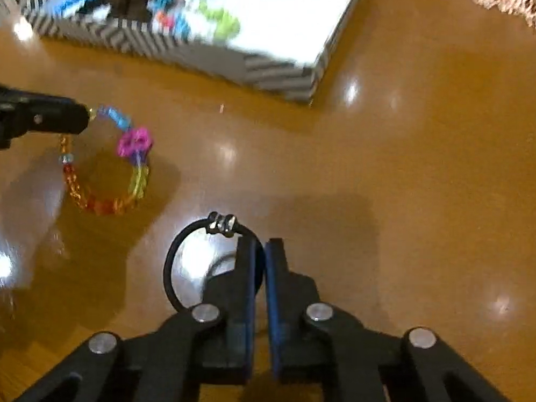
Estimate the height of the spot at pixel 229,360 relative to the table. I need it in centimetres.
8.4
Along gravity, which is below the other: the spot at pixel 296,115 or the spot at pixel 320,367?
spot at pixel 296,115
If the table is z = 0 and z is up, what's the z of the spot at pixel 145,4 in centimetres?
1.6
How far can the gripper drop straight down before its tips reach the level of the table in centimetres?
3.5
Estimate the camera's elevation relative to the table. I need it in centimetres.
16.5
